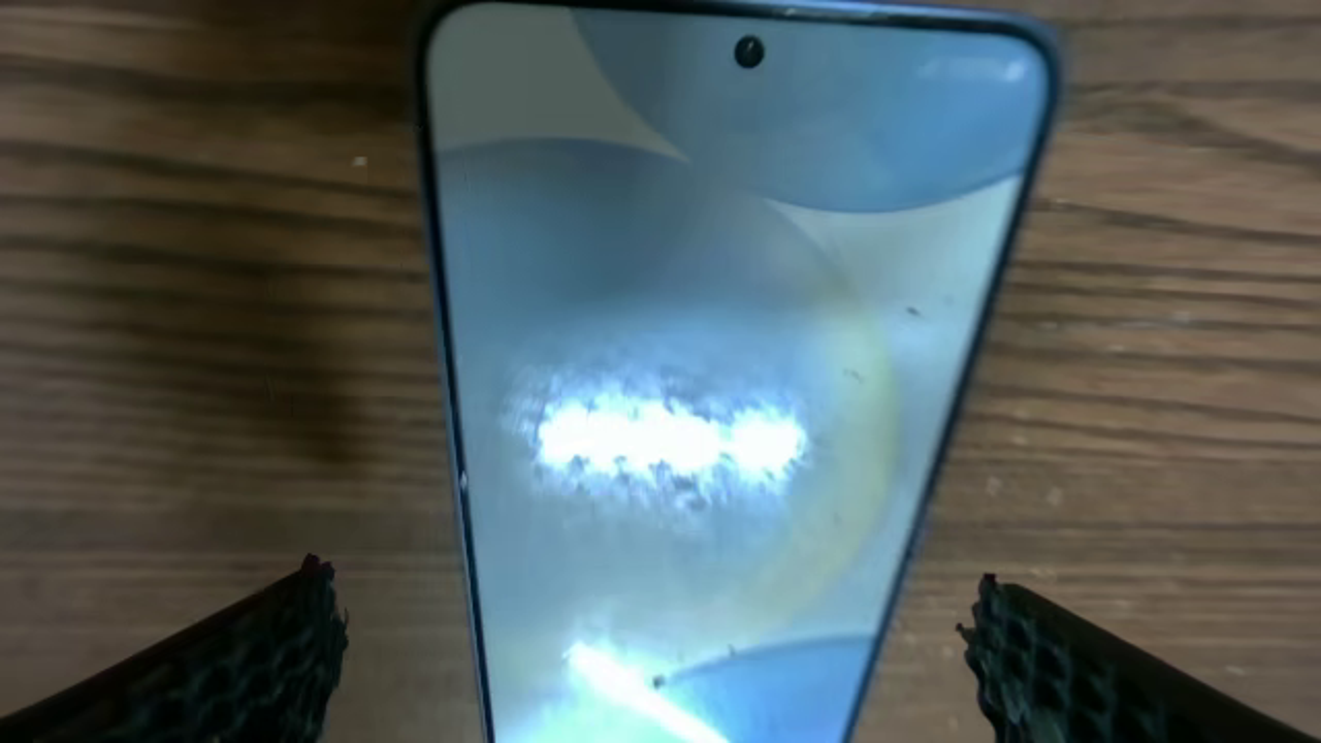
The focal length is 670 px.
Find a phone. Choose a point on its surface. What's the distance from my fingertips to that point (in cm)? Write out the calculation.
Where the fingertips would meet: at (655, 610), depth: about 9.5 cm
Phone: at (727, 174), depth: about 8.9 cm
Forward = object depth - fingertip depth = 8.9 - 9.5 = -0.6 cm
Right of the fingertips: about 1.0 cm
Down from the fingertips: about -6.0 cm
Straight-line distance = sqrt(forward^2 + right^2 + down^2) = sqrt((-0.6)^2 + 1.0^2 + (-6.0)^2) = 6.1 cm
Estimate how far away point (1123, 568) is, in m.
0.131
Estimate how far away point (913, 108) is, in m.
0.086
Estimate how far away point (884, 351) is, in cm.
10.4
